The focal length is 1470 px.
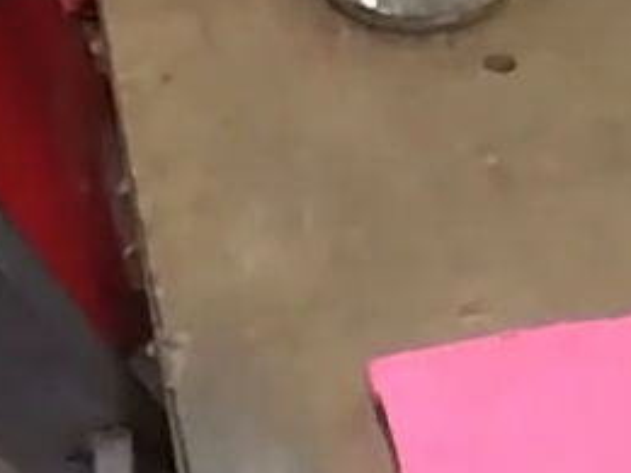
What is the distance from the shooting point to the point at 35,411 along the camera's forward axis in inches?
41.52

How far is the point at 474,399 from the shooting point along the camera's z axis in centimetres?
43.8

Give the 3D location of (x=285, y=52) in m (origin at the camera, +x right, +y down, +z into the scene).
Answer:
(-0.011, -0.068, 0.554)

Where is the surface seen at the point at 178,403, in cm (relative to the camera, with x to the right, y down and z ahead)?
(-4.0, 5.1, 46.0)

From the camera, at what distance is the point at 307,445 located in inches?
17.56

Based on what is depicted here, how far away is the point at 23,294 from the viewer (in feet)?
3.139

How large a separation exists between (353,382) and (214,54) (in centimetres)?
15.4

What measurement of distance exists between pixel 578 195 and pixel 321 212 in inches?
3.49

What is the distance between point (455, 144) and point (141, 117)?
0.110 meters

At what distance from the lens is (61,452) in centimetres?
111.0

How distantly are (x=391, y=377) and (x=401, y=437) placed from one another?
0.020 m

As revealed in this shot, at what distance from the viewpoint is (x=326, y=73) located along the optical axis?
0.548 m

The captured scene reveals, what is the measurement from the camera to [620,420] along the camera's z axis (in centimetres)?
43.1

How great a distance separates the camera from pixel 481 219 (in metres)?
0.504

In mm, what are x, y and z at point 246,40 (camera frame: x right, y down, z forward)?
(-25, -73, 558)

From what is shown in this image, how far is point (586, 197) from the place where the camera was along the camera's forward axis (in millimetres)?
504
